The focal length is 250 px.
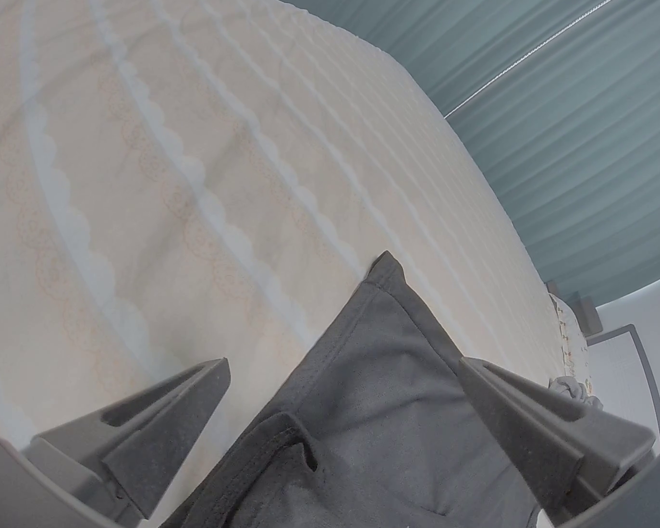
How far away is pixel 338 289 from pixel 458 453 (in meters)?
0.20

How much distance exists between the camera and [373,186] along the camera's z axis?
0.29m

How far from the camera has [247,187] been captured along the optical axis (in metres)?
0.17

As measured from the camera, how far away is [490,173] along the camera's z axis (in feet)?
4.29

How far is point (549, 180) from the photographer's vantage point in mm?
1123

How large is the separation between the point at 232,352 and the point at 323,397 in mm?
61

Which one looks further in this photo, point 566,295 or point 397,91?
point 566,295

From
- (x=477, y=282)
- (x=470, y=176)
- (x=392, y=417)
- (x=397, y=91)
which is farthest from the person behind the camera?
(x=470, y=176)

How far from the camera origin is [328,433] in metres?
0.14

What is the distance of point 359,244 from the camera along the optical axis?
0.751 feet

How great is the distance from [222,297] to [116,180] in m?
0.09

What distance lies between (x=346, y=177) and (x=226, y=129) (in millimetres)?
131

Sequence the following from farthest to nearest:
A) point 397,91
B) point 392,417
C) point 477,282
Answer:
point 397,91 → point 477,282 → point 392,417

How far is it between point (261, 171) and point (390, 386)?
19.3cm

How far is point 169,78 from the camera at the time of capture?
154 mm

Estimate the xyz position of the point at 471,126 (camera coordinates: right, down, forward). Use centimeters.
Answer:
(85.4, -82.0, 123.5)

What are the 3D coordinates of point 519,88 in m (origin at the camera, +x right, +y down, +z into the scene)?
(1.070, -0.974, 0.975)

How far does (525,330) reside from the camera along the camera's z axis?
20.59 inches

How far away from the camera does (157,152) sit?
133 millimetres

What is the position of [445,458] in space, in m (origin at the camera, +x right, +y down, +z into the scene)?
(0.100, 0.176, 0.180)

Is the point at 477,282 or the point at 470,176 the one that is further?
the point at 470,176

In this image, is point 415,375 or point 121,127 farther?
point 415,375

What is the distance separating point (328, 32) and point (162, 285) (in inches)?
27.71
